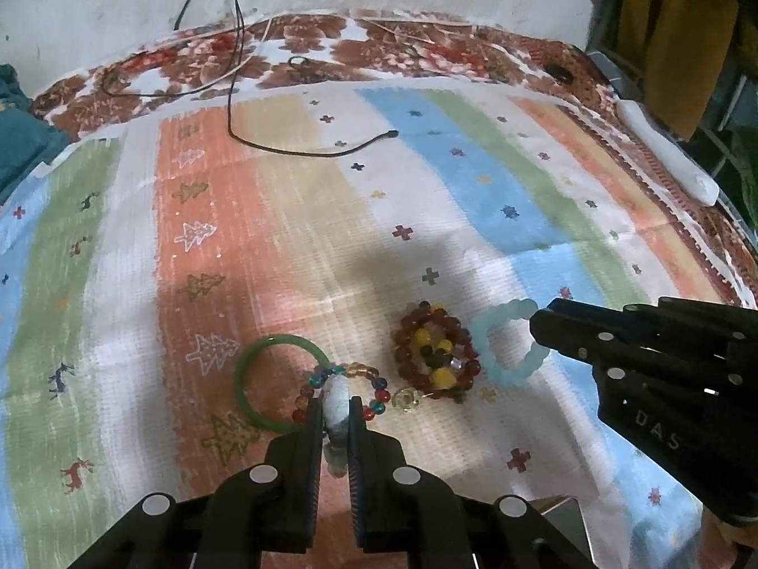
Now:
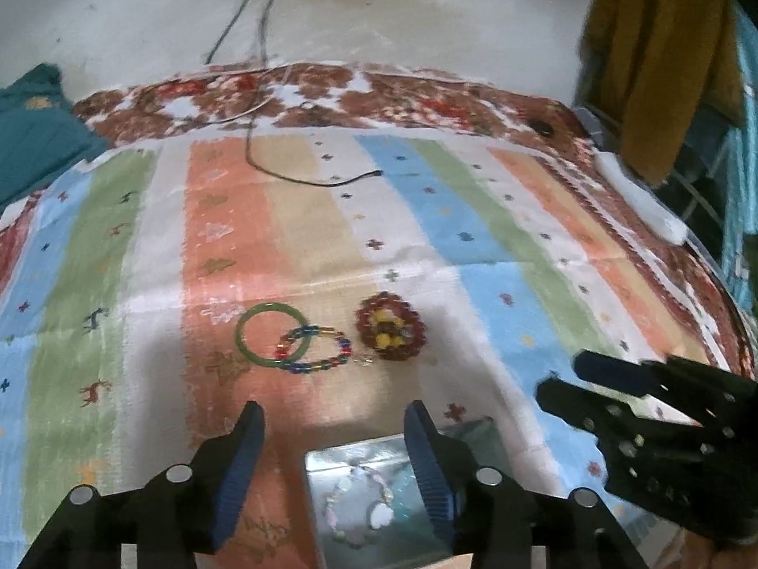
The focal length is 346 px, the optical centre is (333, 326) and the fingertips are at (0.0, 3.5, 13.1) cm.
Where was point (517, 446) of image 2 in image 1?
[589, 494]
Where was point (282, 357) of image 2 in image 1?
[299, 414]
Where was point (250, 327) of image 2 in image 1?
[252, 374]
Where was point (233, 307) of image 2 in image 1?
[227, 345]
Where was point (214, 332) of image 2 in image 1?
[207, 387]
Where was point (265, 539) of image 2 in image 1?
out of view
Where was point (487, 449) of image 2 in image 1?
[572, 520]
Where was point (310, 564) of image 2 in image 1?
out of view
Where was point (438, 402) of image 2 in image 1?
[500, 450]
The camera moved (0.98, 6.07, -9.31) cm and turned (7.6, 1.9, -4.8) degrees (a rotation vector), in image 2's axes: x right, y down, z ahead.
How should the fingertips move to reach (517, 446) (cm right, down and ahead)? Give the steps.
Same point in image 1: (589, 494)
Lens distortion: too large to triangulate
Depth ≈ 27.8 cm
Right of the camera ≈ 17.3 cm
Down from the camera ≈ 11.3 cm
From the fingertips = (right, down, depth) - fingertips = (17.3, 11.3, 27.8) - (0.0, 3.5, 13.1) = (17.3, 7.8, 14.7) cm
If I closed now, would that point be between the fingertips? no
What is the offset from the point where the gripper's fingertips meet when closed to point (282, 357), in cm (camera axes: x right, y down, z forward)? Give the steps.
Same point in image 1: (299, 414)
Lens distortion: small
Without the rotation = (299, 414) rotated by (-7.6, -1.9, 4.8) degrees = (276, 461)
Parallax in y = 461 - 357 = 104 px
Pixels from centre = 461 - 326 = 135 px
Depth = (focal length × move down - pixels from centre × move ahead) / parallax = (346 × 6.07 - 135 × (-9.31)) / 104 = (2100.22 - (-1256.85)) / 104 = 3357.07 / 104 = 32.3 cm
Right of the camera ≈ -4.9 cm
Down from the camera ≈ 3.0 cm
From the fingertips = (right, down, depth) - fingertips = (-4.9, 3.0, 32.3) - (0.0, 3.5, 13.1) = (-4.9, -0.5, 19.2) cm
If I closed now, would that point be between the fingertips? no
